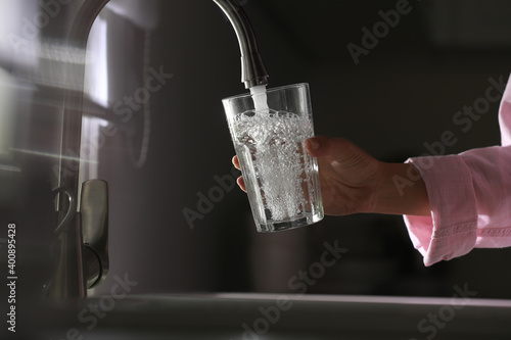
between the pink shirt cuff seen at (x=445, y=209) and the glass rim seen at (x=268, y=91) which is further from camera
Of the pink shirt cuff seen at (x=445, y=209) and the glass rim seen at (x=268, y=91), the one farther from the camera is the pink shirt cuff.
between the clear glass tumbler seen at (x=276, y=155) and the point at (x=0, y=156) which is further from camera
Of the clear glass tumbler seen at (x=276, y=155) and the point at (x=0, y=156), the one farther from the camera is the clear glass tumbler seen at (x=276, y=155).
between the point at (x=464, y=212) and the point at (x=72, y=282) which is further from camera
Of the point at (x=464, y=212) and the point at (x=72, y=282), the one farther from the camera is the point at (x=464, y=212).
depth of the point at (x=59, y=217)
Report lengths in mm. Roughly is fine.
The estimated depth of the point at (x=59, y=217) from the camera is 625 millimetres.
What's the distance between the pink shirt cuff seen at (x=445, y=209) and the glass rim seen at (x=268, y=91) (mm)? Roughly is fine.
The real-world distance between the pink shirt cuff seen at (x=445, y=209) and the glass rim seen at (x=268, y=91) is approximately 257 millimetres.
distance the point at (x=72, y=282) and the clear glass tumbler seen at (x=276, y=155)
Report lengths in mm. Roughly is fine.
Straight-line distance, the point at (x=72, y=282) to the clear glass tumbler seen at (x=276, y=155): 215 millimetres.
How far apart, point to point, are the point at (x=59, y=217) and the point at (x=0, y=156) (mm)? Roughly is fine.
Going straight from the point at (x=59, y=217) to the point at (x=0, y=156) covers 70 millimetres.
